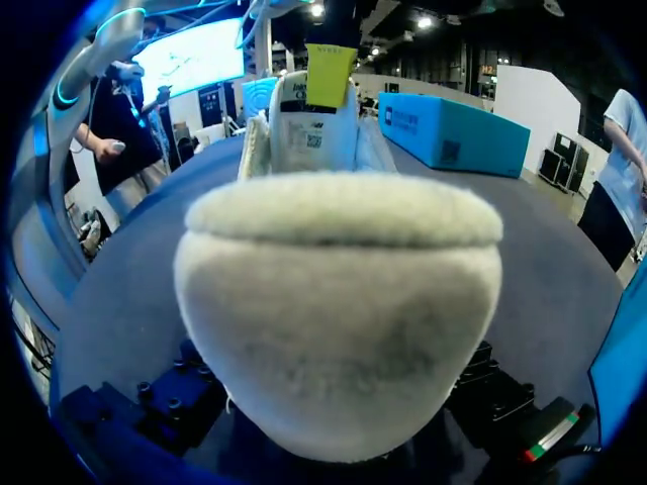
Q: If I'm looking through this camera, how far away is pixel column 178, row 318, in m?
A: 0.13 m.
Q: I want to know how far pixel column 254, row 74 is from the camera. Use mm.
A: 2751 mm.
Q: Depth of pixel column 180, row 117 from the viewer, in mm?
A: 2879 mm.
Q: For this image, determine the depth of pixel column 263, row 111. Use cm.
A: 225 cm.
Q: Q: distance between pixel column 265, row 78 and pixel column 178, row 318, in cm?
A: 360 cm.
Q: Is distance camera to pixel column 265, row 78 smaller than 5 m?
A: Yes.
